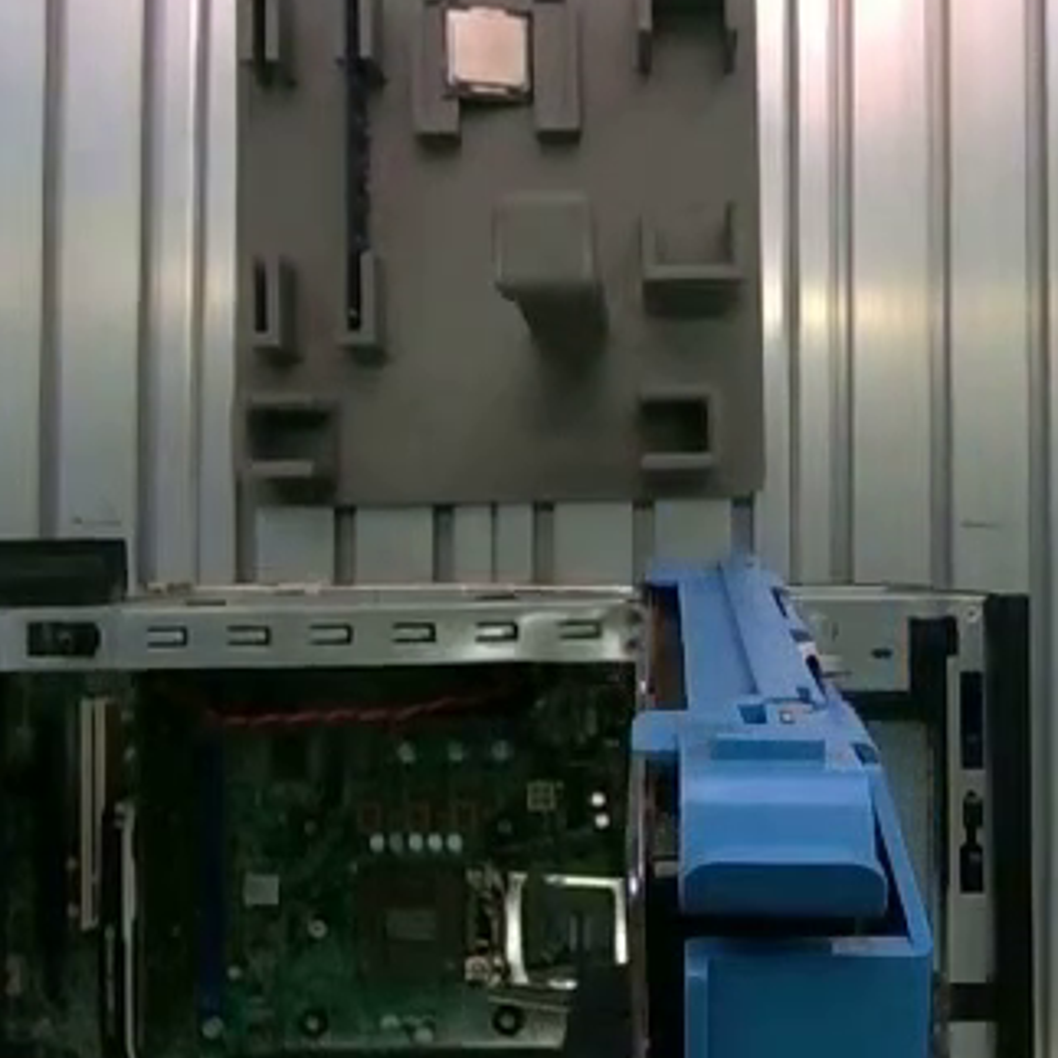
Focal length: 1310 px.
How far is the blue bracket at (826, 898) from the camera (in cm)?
11.7
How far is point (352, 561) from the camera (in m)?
0.520
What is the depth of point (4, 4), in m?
0.525
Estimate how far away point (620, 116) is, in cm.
51.6
